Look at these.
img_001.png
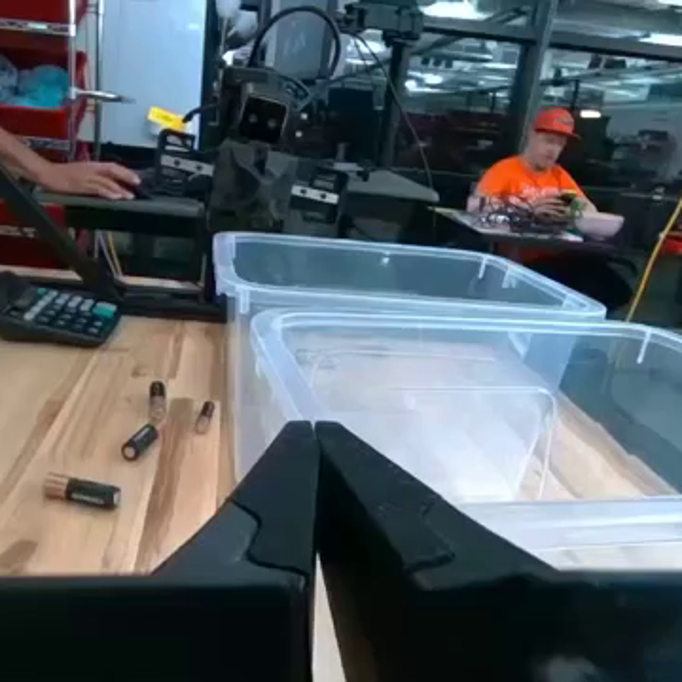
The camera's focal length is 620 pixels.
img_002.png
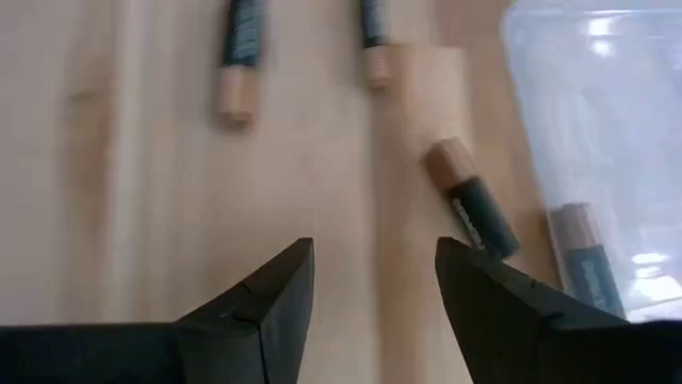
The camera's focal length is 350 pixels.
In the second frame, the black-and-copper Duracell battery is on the right.
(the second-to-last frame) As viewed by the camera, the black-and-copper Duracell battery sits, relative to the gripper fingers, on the left.
